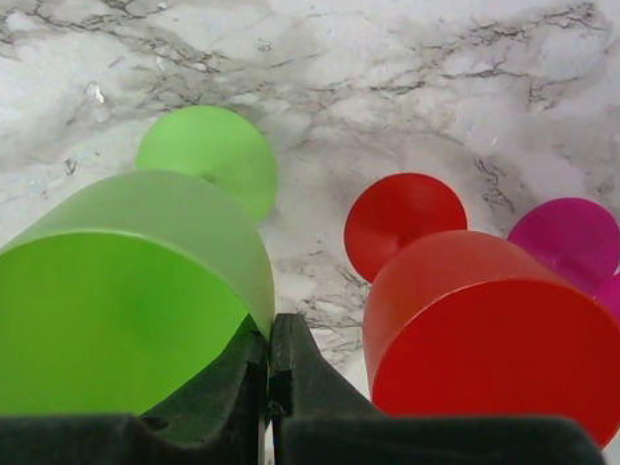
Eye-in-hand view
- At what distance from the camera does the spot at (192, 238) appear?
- approximately 12.5 cm
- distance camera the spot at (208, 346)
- approximately 18.5 cm
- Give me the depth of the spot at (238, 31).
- approximately 28.3 cm
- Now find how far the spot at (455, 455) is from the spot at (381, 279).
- approximately 17.0 cm
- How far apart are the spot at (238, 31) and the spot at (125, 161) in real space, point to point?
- approximately 9.7 cm
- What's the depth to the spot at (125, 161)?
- approximately 30.0 cm
